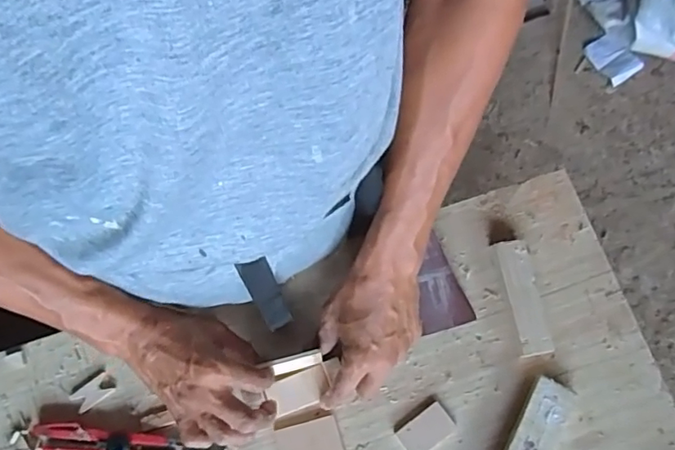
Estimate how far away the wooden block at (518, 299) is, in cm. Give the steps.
Opposite edges: (507, 241), (540, 357)
Actual size ≈ 12.1 cm
Size in pixels = √((540 − 507)² + (357 − 241)²) = 121 px
Focal length ≈ 560 px
Depth = focal length × actual size ÷ size in pixels = 560 × 12.1 ÷ 121 = 56.0 cm
